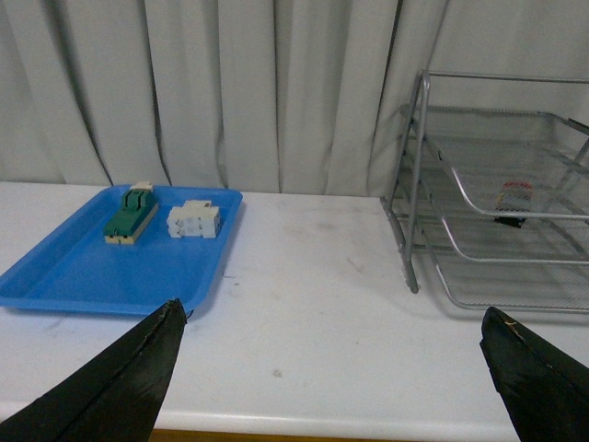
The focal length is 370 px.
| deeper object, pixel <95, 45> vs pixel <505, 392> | pixel <95, 45> |
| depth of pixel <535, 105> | 63.3 centimetres |
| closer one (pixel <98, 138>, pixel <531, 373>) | pixel <531, 373> |
